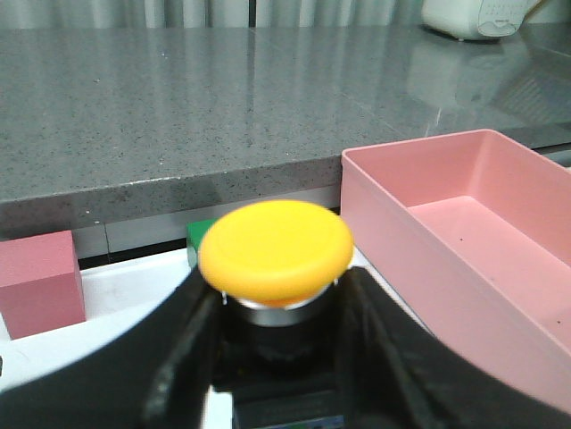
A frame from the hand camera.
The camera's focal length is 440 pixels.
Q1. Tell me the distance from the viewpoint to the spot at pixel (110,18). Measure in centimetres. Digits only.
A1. 91.5

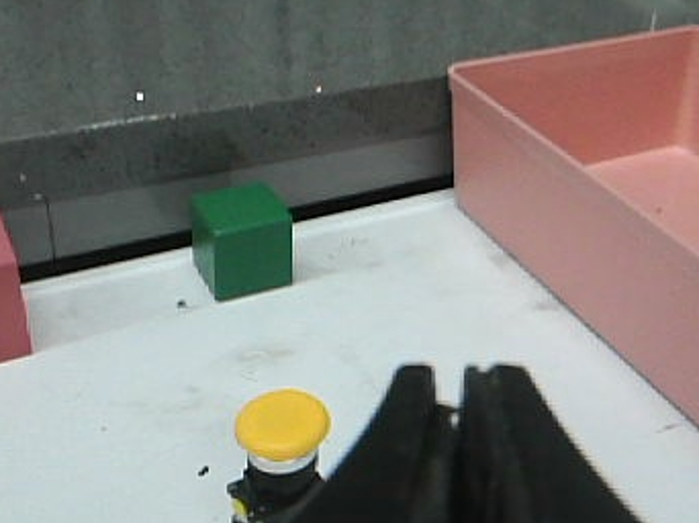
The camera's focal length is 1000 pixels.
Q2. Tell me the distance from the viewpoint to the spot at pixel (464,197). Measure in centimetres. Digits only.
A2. 68.5

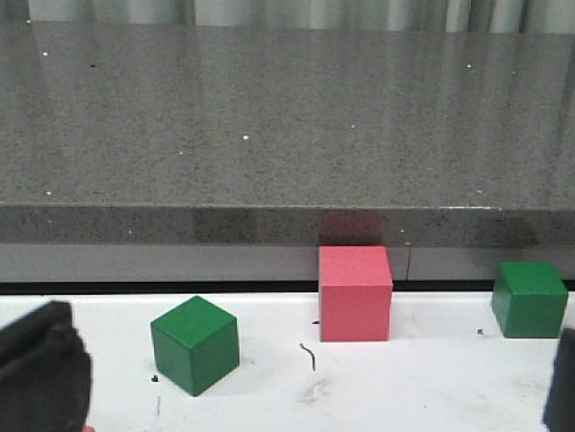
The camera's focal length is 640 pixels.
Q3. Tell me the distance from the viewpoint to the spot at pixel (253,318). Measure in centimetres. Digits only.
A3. 58.4

